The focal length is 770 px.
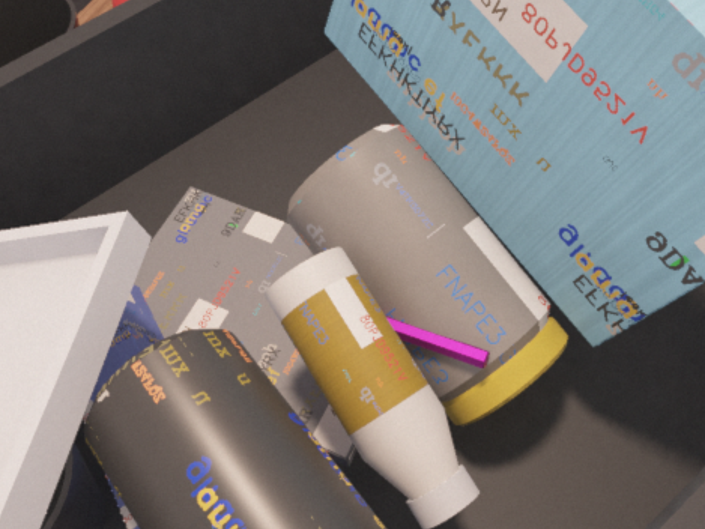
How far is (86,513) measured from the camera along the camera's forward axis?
0.371 metres

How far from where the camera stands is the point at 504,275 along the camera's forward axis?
375 mm

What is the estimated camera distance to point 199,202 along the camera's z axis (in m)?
0.496

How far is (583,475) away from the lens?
1.340 ft

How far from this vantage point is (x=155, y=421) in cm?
30.0

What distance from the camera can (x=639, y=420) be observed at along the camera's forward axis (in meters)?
0.422

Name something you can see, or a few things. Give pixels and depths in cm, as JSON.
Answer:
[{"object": "jar", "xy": [248, 511], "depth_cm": 28.2}, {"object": "box", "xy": [602, 45], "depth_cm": 27.6}]

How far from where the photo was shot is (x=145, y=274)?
0.471m
